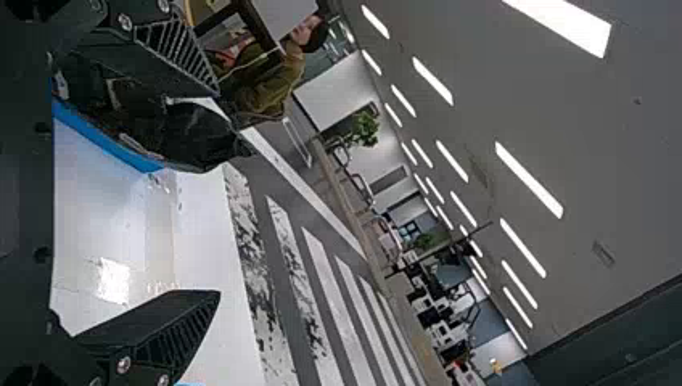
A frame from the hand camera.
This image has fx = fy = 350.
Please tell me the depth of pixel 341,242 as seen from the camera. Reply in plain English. 5.7 m or so.
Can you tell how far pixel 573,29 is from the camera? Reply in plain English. Estimated at 2.3 m.
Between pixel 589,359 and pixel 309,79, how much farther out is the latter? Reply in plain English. About 6.8 m.
